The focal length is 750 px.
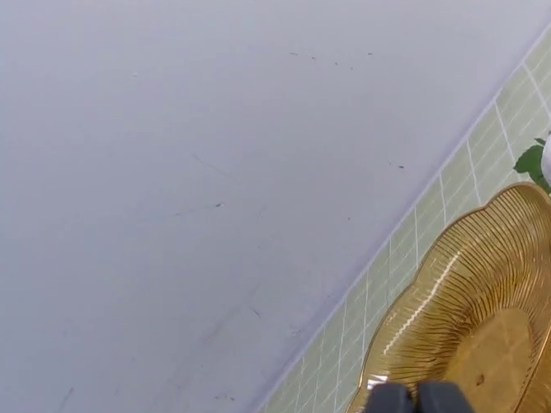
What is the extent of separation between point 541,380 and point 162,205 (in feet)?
1.907

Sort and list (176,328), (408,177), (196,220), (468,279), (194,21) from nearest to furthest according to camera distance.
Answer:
(468,279) < (194,21) < (408,177) < (196,220) < (176,328)

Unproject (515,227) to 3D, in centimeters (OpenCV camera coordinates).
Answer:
(16.2, 1.3, 49.1)

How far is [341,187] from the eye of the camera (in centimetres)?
82.6

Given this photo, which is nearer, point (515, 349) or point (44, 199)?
point (515, 349)

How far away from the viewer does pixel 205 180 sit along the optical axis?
84.0 cm

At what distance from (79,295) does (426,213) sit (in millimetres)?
428

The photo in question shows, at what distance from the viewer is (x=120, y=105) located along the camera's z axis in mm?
809

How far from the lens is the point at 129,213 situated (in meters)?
0.867

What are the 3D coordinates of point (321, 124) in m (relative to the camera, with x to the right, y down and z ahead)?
(0.048, -0.086, 0.796)

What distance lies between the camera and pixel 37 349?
962 mm

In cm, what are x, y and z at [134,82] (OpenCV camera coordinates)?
(-14.0, -12.4, 79.6)

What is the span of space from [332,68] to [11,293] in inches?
18.28

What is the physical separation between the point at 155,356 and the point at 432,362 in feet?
1.667

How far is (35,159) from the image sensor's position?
2.777ft

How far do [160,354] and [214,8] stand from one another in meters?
0.433

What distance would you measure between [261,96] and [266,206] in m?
0.128

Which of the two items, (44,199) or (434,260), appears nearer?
(434,260)

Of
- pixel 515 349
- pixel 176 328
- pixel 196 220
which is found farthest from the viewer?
pixel 176 328

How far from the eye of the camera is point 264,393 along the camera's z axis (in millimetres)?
968

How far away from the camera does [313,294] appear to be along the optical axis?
0.895 meters

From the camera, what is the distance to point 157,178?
843mm

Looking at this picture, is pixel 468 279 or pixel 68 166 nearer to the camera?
pixel 468 279
